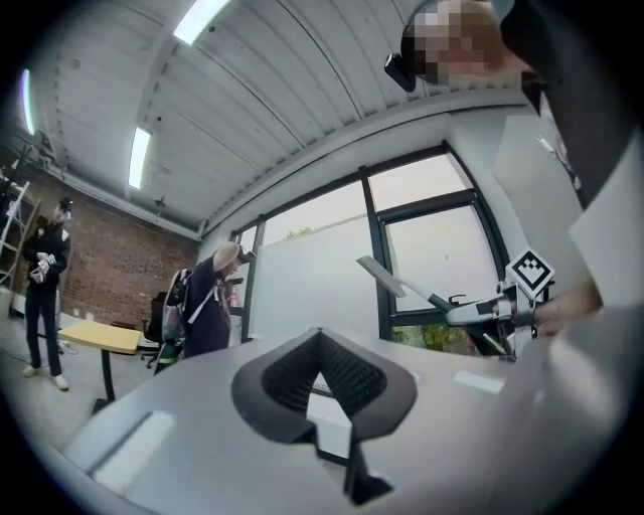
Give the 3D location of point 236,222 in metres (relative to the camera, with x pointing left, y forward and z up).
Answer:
(1.529, 2.475, 0.628)

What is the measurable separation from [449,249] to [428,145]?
3.617 feet

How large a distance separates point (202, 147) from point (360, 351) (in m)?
2.380

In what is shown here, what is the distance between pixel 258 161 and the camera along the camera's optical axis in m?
1.670

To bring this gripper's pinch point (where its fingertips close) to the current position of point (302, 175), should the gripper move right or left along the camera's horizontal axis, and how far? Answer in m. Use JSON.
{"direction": "left", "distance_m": 0.243}

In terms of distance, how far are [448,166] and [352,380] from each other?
183.5cm

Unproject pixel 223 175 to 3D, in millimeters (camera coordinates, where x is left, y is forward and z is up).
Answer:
(1404, 1789, 1175)

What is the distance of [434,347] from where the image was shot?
0.807 meters

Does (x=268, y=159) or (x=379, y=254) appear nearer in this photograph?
(x=379, y=254)

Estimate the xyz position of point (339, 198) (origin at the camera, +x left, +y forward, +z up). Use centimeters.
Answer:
(-19.1, 164.7, 67.0)

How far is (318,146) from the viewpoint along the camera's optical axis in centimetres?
140.6

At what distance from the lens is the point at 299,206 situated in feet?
6.503

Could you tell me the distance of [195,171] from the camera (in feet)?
5.301

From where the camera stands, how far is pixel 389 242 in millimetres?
1200

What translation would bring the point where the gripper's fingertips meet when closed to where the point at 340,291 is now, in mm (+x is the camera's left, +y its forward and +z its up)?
(-148, 1188, -237)

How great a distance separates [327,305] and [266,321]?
846 mm

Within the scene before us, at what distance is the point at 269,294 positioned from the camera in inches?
69.11

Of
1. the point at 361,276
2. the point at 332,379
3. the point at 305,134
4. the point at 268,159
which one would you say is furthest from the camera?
the point at 268,159

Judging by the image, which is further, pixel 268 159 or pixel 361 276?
pixel 268 159

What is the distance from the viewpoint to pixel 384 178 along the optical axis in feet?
4.653

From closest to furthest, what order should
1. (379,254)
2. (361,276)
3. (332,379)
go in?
(332,379) → (379,254) → (361,276)

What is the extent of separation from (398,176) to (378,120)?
0.579 meters

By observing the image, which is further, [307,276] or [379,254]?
[307,276]

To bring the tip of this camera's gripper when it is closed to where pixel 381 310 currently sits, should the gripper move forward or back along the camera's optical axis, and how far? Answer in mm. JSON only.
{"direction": "forward", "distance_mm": 868}

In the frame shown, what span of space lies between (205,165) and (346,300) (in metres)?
2.421

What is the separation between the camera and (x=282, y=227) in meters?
2.035

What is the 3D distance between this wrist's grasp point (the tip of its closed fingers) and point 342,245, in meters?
1.331
